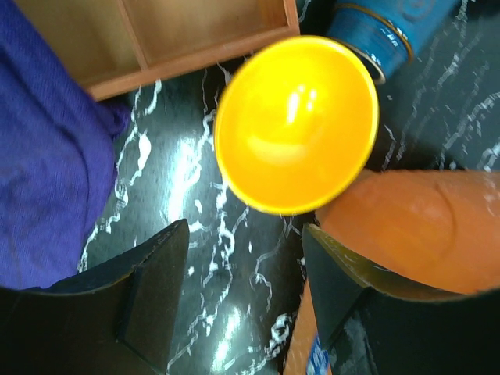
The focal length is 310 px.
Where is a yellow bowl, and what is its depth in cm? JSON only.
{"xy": [298, 115], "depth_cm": 22.0}
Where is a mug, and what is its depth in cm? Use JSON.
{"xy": [386, 31], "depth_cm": 17.8}
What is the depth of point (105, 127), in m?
0.175
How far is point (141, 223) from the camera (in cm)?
24.9
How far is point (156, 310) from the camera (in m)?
0.099
